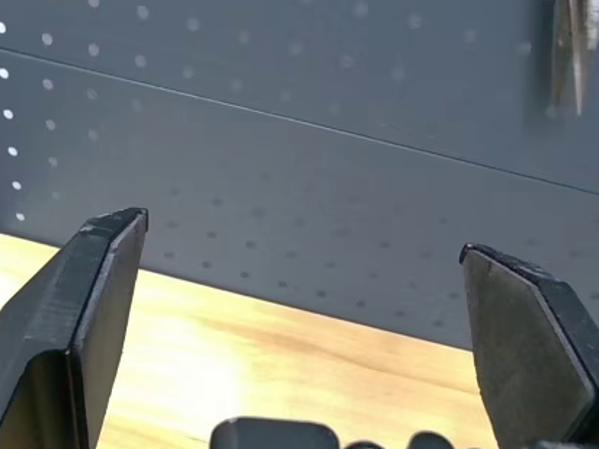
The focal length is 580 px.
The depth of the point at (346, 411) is 0.285 metres.
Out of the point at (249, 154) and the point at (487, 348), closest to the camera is the point at (487, 348).
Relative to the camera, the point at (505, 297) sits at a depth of 0.106 metres.
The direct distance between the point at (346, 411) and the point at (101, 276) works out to 0.216 metres.
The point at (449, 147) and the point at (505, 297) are 0.179 metres apart.
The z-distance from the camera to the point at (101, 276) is 0.094 metres.
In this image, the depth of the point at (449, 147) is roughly 0.274 metres.
